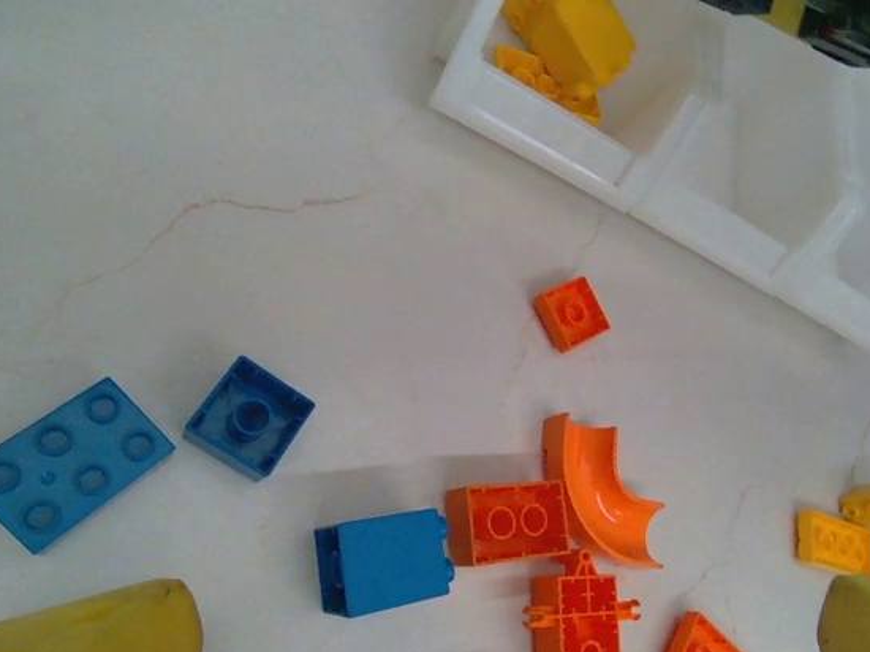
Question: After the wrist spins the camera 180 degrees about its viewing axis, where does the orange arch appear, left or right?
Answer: left

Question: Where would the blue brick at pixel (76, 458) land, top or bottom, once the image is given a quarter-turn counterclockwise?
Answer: bottom

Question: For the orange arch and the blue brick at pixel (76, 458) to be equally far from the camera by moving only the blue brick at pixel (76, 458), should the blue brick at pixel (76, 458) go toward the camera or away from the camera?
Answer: away from the camera

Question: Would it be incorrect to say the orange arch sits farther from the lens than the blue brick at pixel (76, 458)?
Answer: no

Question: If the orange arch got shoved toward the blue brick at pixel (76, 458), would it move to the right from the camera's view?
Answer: no

